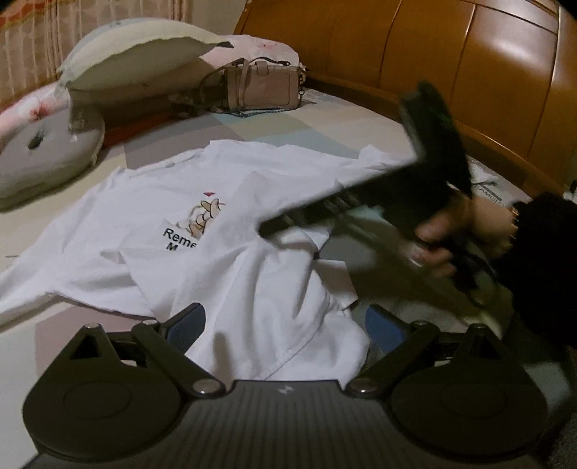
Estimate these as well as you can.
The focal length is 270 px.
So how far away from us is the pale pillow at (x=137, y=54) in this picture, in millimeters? About 418 mm.
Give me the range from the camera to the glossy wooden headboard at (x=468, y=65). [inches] The camera is 18.1 in from the glossy wooden headboard at (x=468, y=65).
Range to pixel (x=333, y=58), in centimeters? Roughly 83.5 cm from the viewpoint.
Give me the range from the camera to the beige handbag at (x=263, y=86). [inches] Maybe 25.3 in.
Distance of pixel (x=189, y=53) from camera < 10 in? no
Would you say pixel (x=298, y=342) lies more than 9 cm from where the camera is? yes
